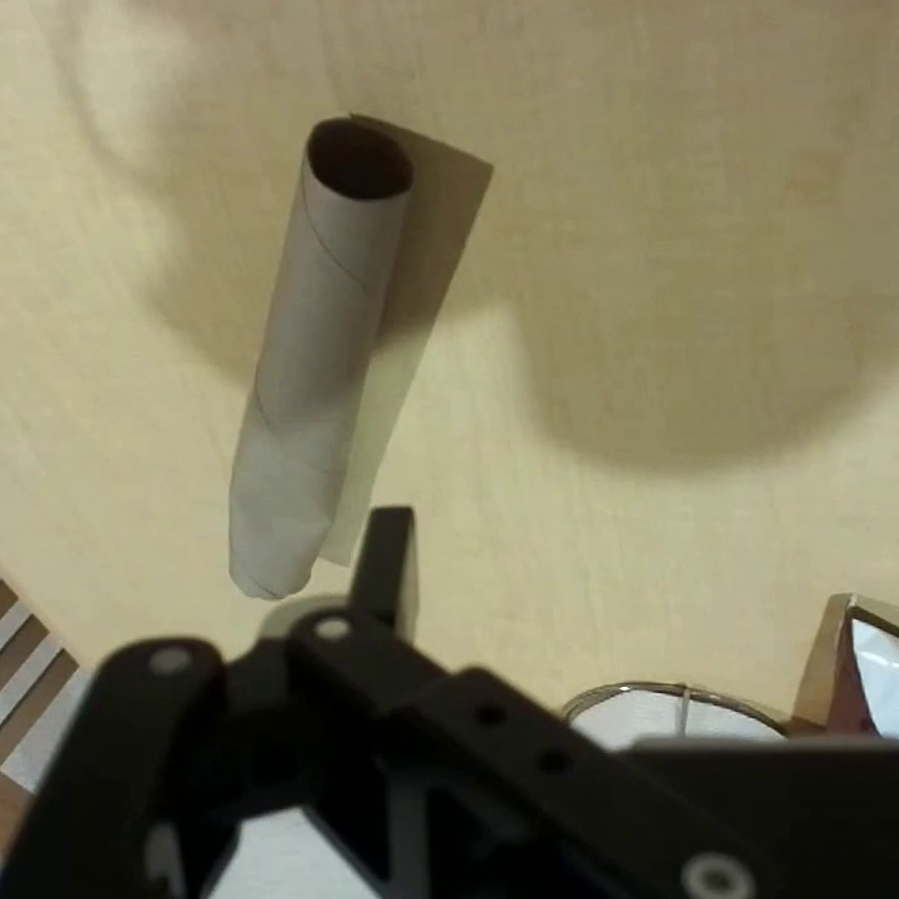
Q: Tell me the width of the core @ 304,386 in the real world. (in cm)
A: 4.3 cm
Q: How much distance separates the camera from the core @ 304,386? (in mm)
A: 381 mm
